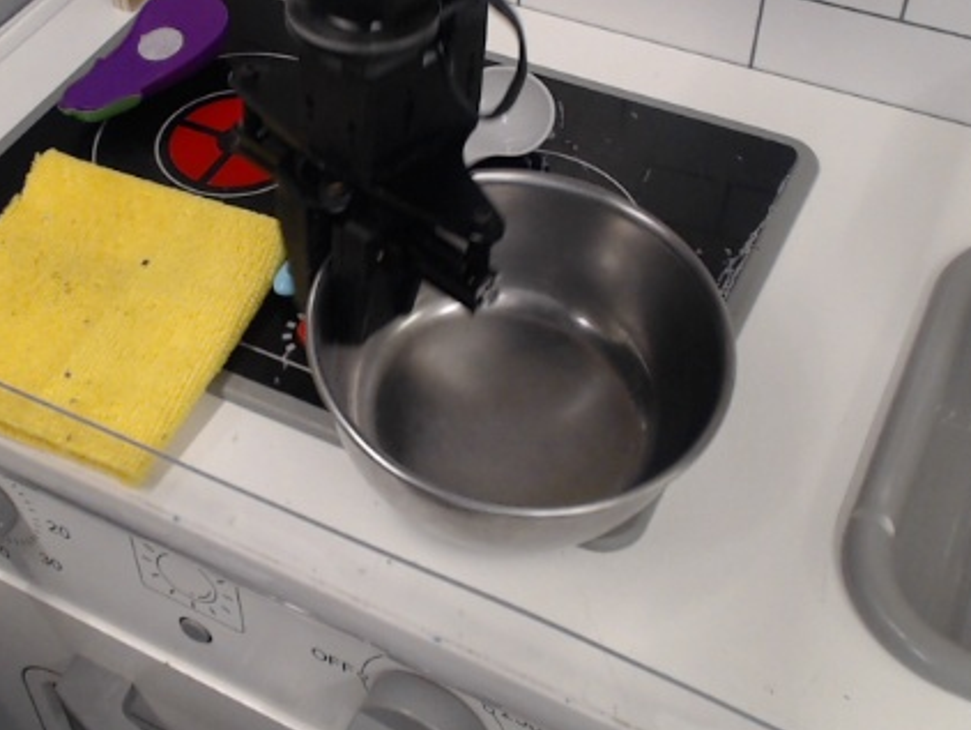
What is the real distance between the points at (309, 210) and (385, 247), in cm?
3.2
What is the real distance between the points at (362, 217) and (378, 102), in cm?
3.8
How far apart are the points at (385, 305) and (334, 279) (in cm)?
2.3
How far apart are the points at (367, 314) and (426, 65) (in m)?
0.077
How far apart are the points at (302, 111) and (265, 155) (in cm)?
4.0
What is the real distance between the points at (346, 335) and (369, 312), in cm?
1.8
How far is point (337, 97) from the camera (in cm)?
37.0
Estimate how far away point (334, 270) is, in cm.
43.3
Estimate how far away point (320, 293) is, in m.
0.434
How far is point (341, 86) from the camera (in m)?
0.366
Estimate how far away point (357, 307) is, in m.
0.406
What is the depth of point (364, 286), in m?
0.397
